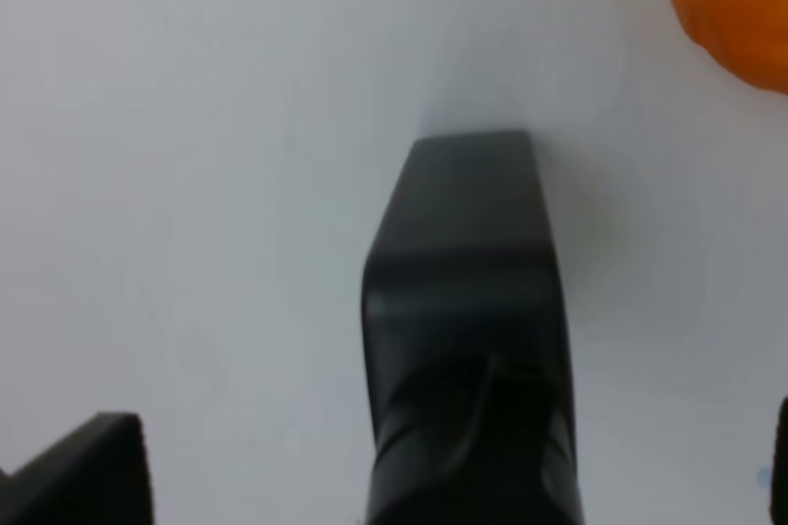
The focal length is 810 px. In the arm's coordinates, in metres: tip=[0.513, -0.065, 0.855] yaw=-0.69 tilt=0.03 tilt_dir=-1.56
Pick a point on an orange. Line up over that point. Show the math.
Orange: pixel (780, 3)
Where the gripper would land: (464, 448)
Error right in the picture ≈ 0.067 m
Error up in the picture ≈ 0.053 m
Picture right, in the arm's axes = (cos(yaw), sin(yaw)) = (cos(-0.69), sin(-0.69)) = (0.771, -0.637)
Picture up, in the arm's axes = (-sin(yaw), cos(yaw)) = (0.637, 0.771)
Move = error right * picture right + error up * picture up = 0.067 * (0.771, -0.637) + 0.053 * (0.637, 0.771) = (0.085, -0.002) m
Target = tip + move = (0.513, -0.065) + (0.085, -0.002) = (0.598, -0.067) m
Length of the move = sqrt(0.085^2 + (-0.002)^2) = 0.085 m
Already lined up (within 0.02 m)? 0.085 >= 0.02, so no
